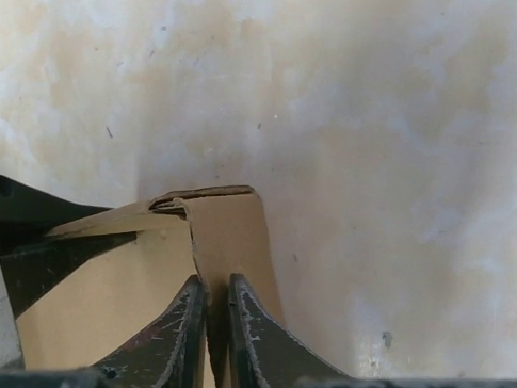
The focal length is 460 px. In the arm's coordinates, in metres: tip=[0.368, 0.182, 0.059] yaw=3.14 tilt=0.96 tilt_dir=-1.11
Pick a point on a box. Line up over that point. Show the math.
Box: pixel (200, 228)
Going straight down, the gripper lands at: (218, 285)
Error right in the image ≈ -0.003 m
Error up in the image ≈ 0.019 m
Image right, in the arm's axes = (cos(yaw), sin(yaw)) = (cos(3.14), sin(3.14)) = (-1.000, 0.002)
Image up, in the arm's axes = (-sin(yaw), cos(yaw)) = (-0.002, -1.000)
Move = error right × image right + error up × image up = -0.003 × (-1.000, 0.002) + 0.019 × (-0.002, -1.000) = (0.003, -0.019) m
Target = tip + move = (0.368, 0.182) + (0.003, -0.019) = (0.371, 0.163) m
Distance to move = √(0.003² + (-0.019)²) = 0.019 m
Lined up already (within 0.02 m)? 0.019 < 0.02, so yes
